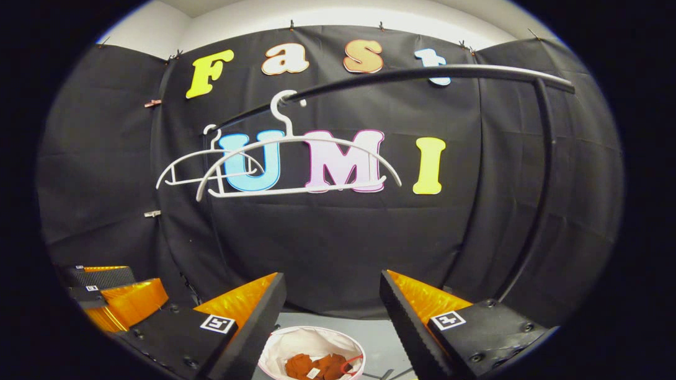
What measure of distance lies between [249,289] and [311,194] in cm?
72.0

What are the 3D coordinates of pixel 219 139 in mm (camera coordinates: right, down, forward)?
(-534, -256, 759)

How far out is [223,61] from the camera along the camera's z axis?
68.2 cm

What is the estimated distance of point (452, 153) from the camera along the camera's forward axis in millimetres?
840

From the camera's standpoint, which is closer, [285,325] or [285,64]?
[285,64]

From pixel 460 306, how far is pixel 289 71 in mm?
997

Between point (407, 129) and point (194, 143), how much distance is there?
1001mm

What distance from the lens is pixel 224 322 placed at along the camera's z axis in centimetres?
6.2

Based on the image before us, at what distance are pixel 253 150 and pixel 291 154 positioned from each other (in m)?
0.165

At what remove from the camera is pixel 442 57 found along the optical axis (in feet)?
2.545

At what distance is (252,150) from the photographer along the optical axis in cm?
77.6

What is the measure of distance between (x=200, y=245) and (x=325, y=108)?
38.71 inches

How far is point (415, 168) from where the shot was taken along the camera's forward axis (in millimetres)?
838

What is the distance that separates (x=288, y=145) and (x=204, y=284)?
1.031 m

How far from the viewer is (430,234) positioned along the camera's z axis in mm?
903

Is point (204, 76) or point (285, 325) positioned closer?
point (204, 76)

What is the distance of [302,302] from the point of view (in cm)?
96.1

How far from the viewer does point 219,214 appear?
2.692 feet

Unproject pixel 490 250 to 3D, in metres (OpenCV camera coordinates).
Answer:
(0.866, 0.390, 0.829)

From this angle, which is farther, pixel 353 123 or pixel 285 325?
pixel 285 325

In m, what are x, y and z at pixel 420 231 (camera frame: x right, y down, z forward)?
(0.401, 0.229, 0.894)
